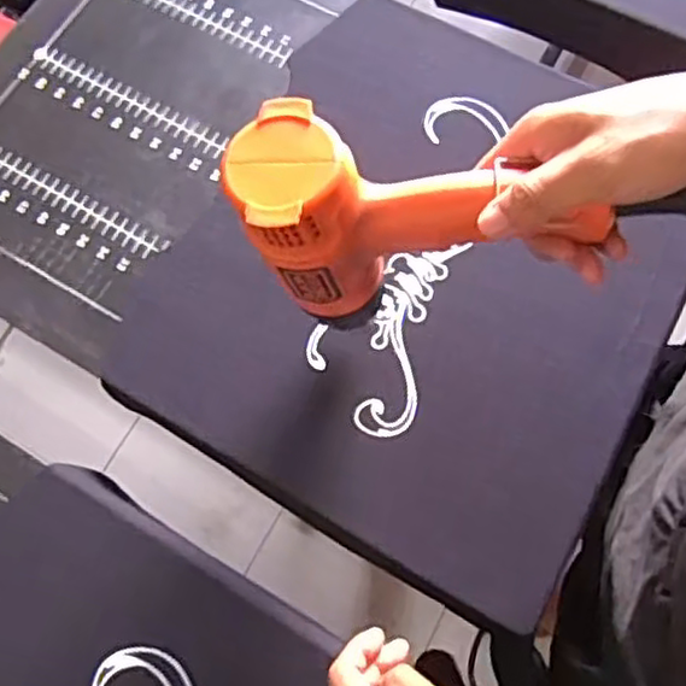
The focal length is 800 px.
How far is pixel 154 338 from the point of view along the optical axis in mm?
597

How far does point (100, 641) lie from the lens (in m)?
0.544

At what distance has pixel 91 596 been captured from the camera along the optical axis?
1.814ft

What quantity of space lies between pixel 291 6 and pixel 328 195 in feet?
1.297

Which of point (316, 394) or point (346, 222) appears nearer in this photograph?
point (346, 222)

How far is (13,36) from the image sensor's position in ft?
2.256

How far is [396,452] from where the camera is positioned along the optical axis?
571 millimetres

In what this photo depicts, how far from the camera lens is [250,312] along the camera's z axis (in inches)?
23.76

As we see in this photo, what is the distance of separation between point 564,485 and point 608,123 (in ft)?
0.965

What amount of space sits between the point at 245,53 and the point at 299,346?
0.887 feet

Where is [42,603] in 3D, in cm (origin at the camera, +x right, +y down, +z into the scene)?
(-19.8, 16.6, 55.4)

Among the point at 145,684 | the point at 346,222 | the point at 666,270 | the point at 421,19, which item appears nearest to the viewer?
the point at 346,222

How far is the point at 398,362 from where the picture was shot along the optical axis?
1.924 ft

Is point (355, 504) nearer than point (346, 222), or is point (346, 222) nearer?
point (346, 222)

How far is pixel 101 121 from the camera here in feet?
2.145

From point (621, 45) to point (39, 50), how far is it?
52.7cm

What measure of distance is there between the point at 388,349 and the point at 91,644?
0.898 ft

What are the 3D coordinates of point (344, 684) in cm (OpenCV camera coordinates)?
(0.0, 18.8, 48.5)

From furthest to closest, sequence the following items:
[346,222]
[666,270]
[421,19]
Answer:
[421,19], [666,270], [346,222]

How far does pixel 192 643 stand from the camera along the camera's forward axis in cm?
53.6

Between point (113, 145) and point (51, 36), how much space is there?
0.443ft

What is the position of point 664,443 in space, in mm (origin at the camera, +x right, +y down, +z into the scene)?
(212, 62, 540)
